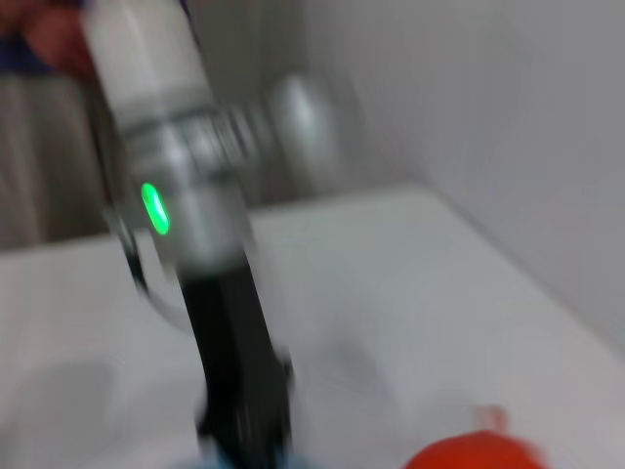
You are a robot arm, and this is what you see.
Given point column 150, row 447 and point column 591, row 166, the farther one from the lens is point column 591, row 166.
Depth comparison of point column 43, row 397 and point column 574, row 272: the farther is point column 574, row 272.
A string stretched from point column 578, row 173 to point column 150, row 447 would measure 428 mm.
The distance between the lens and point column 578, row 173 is 542 mm.
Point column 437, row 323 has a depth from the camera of 533 mm.
